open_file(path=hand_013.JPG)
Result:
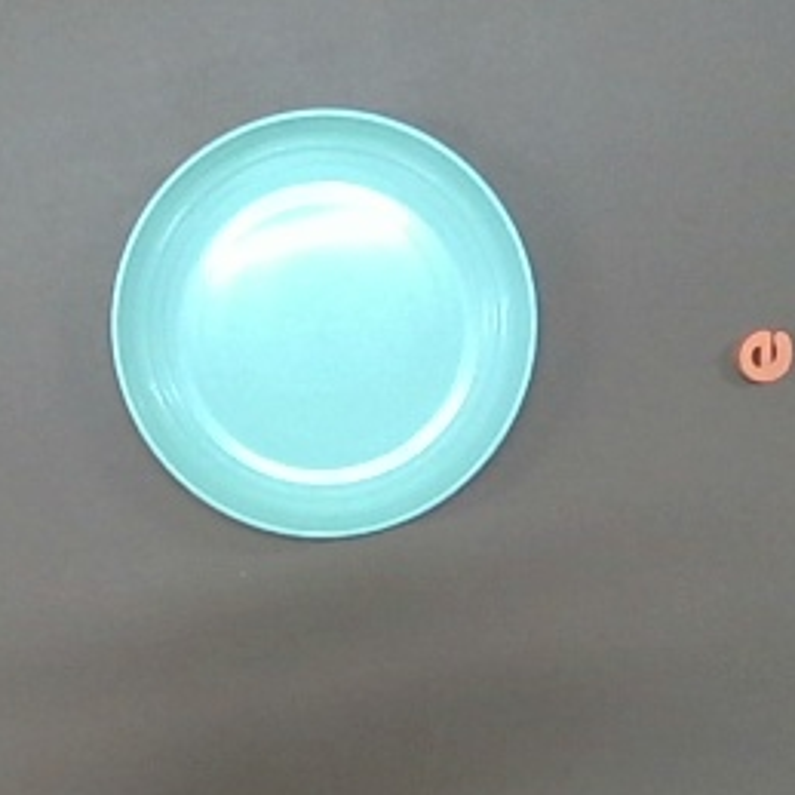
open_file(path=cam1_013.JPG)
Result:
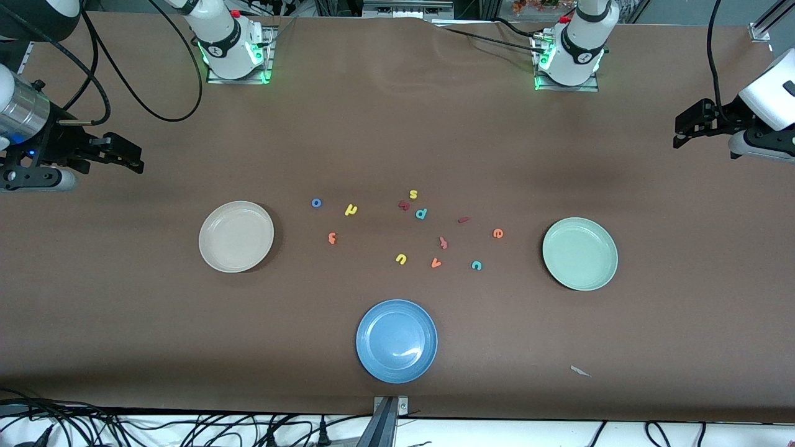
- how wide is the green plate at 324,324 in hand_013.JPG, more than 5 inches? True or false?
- True.
